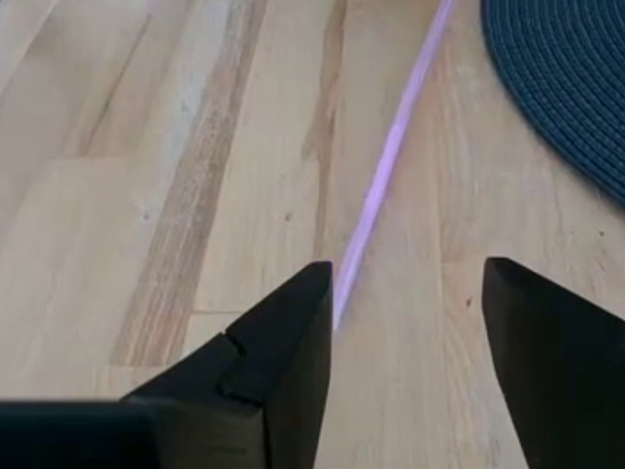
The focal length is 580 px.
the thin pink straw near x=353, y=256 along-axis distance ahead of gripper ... 11 centimeters
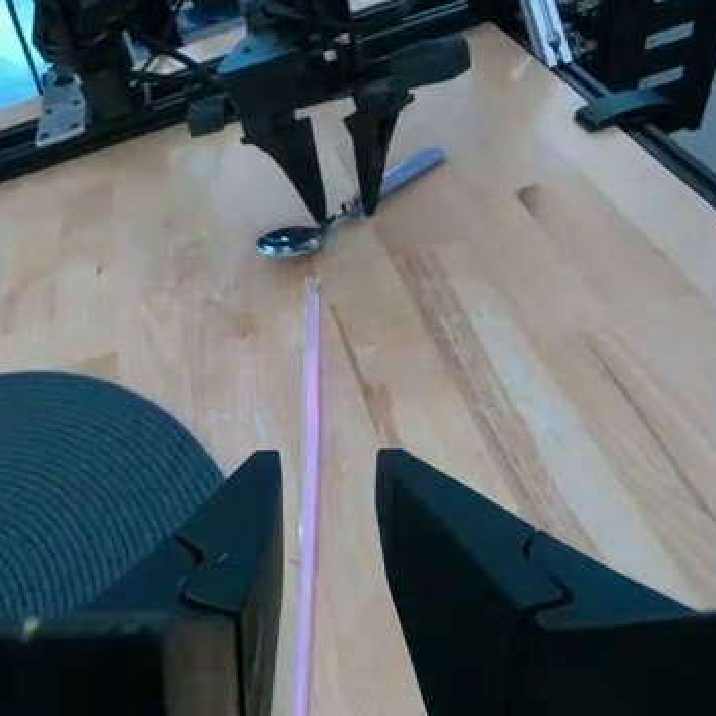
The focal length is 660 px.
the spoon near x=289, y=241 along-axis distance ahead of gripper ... 35 centimeters
